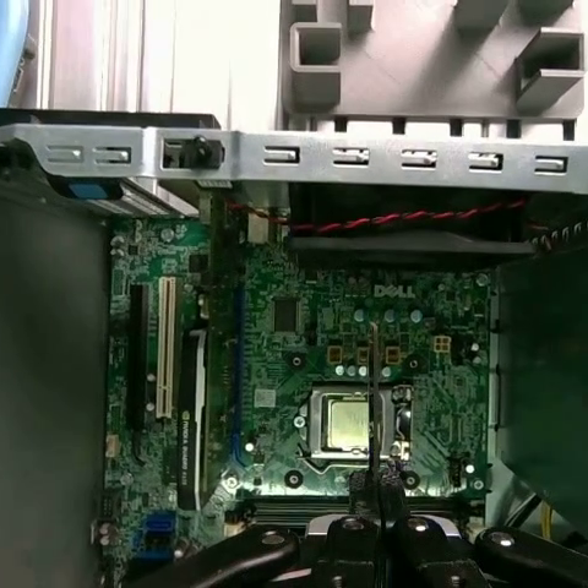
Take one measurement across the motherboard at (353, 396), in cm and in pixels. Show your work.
Actual size ≈ 24.3 cm
Opposite edges: (108, 395), (487, 398)
Size in pixels = √((487 − 108)² + (398 − 395)²) = 379 px
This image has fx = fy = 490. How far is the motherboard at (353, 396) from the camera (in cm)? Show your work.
Distance = focal length × actual size ÷ size in pixels = 490 × 24.3 ÷ 379 = 31.4 cm
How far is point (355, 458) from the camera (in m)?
0.31
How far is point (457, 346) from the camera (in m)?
0.32
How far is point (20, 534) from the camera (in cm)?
22.6
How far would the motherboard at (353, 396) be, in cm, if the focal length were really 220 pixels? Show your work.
Distance = focal length × actual size ÷ size in pixels = 220 × 24.3 ÷ 379 = 14.1 cm
